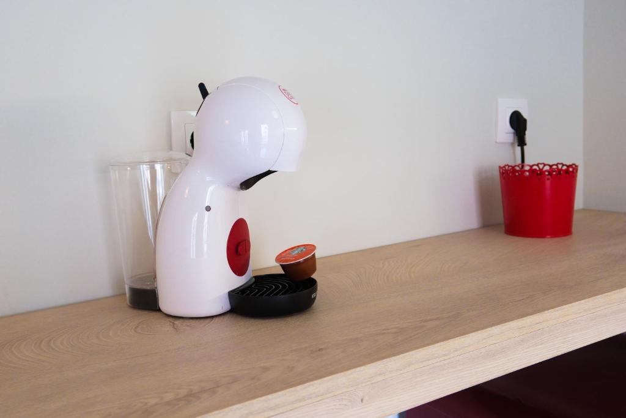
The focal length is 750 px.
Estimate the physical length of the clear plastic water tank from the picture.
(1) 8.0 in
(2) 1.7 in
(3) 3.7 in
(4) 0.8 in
1

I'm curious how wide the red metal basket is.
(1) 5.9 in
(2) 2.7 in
1

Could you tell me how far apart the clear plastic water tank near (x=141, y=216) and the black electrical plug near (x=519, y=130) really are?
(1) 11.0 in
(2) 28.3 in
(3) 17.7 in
2

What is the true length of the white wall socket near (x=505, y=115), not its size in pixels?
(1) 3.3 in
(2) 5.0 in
1

